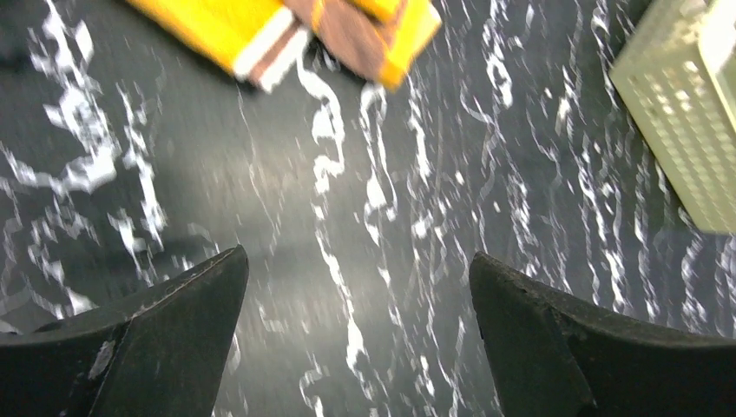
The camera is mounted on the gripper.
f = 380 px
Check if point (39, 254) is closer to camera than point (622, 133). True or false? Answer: True.
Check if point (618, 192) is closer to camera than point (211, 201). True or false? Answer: False.
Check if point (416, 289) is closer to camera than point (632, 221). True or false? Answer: True.
